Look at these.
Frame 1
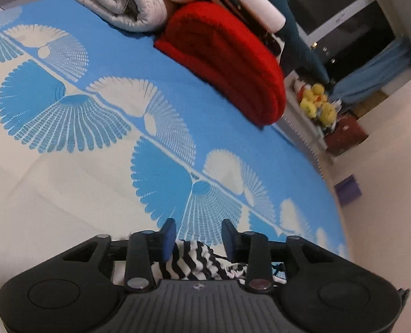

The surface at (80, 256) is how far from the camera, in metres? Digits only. 0.072
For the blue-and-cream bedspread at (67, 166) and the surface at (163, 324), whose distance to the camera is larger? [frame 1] blue-and-cream bedspread at (67, 166)
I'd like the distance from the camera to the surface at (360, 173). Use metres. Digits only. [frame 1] 1.350
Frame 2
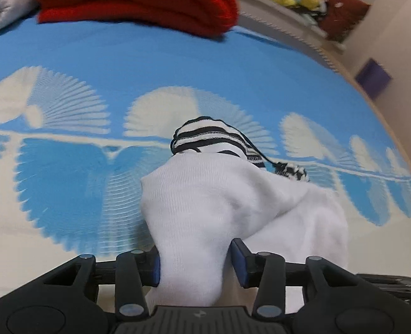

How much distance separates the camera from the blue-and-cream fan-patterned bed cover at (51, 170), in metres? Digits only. 0.233
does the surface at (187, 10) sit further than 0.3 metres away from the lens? Yes
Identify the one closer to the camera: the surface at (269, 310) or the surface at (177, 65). surface at (269, 310)
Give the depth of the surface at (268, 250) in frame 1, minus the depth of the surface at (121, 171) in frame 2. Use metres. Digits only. -0.194
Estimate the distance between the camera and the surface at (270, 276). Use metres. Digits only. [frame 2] 0.078
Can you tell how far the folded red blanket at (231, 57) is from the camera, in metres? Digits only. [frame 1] 0.598
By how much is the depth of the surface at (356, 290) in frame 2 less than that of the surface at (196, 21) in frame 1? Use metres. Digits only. 0.453
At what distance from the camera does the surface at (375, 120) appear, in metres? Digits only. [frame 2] 0.880
